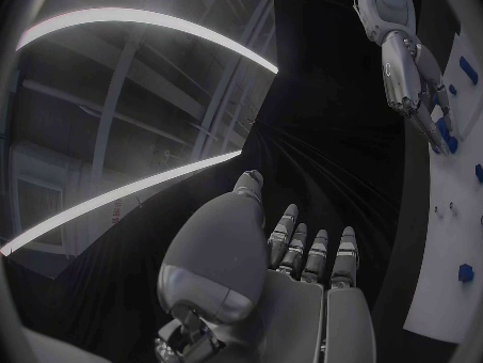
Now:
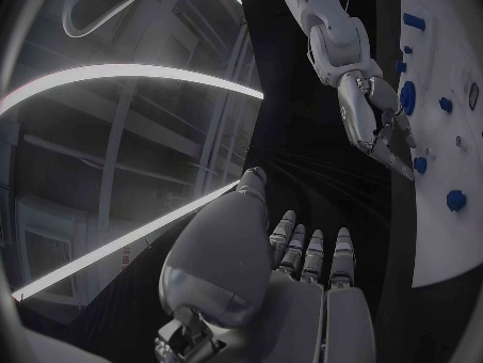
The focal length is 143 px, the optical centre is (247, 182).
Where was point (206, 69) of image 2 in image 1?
[220, 29]
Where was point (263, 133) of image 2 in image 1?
[272, 110]
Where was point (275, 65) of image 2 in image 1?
[296, 42]
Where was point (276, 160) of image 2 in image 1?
[281, 141]
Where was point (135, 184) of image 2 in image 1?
[133, 136]
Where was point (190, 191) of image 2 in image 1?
[188, 152]
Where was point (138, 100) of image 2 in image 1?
[144, 49]
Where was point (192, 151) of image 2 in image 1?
[195, 111]
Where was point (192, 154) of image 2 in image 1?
[194, 114]
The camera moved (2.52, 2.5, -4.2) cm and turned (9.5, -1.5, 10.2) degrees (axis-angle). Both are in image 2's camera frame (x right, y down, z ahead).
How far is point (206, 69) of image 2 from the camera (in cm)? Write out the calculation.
In image 1: (220, 29)
Lens distortion: too large to triangulate
Depth by eye ≈ 218.6 cm
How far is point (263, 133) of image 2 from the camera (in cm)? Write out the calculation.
In image 1: (272, 110)
Lens distortion: too large to triangulate
Depth by eye ≈ 144.3 cm
